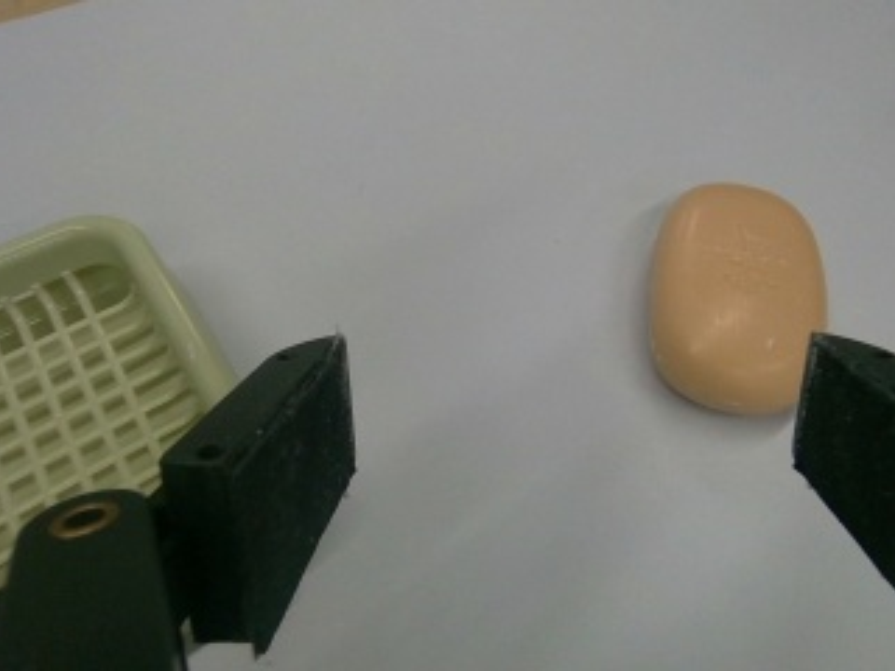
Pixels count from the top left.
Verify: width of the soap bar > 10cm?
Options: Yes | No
No
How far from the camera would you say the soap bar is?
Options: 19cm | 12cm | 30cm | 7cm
19cm
